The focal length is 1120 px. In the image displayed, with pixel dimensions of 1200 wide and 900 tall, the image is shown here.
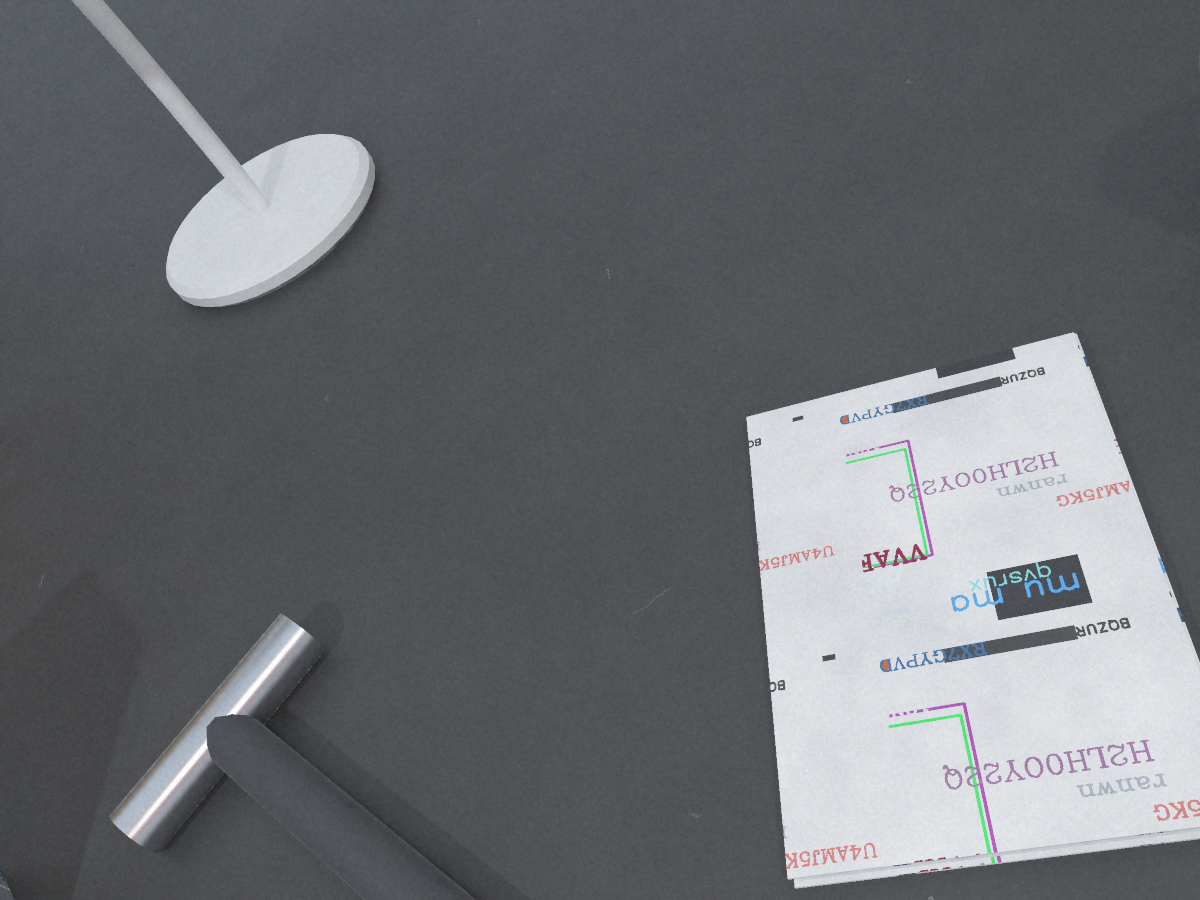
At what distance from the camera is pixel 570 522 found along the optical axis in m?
0.514

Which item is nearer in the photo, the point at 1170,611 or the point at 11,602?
the point at 1170,611

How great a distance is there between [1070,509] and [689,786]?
17.2 centimetres

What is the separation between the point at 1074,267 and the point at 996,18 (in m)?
0.209

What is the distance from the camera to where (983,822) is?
352mm

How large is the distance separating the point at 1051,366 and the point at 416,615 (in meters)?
0.296

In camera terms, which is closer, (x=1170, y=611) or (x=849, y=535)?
(x=1170, y=611)

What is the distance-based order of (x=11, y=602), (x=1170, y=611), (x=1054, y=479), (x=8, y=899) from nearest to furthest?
(x=1170, y=611) < (x=1054, y=479) < (x=8, y=899) < (x=11, y=602)

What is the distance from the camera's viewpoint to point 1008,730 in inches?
14.43

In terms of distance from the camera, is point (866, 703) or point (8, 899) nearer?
point (866, 703)

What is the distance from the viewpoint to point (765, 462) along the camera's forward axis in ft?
1.567

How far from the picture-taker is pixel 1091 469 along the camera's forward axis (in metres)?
0.414

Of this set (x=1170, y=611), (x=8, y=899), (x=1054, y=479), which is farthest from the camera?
(x=8, y=899)

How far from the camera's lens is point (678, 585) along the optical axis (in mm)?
468

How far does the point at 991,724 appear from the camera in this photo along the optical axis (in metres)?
0.370

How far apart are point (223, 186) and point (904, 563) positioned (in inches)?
24.74

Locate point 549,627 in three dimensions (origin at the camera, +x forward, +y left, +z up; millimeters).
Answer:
(481, 22, -76)

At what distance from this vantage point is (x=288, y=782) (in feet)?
1.484

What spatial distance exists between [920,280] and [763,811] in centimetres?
26.0

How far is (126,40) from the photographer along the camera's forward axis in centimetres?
68.7

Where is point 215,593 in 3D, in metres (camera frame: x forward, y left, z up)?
(0.583, 0.200, -0.075)

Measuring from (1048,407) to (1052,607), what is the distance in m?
0.090

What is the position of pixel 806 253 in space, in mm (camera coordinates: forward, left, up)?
(564, -104, 99)
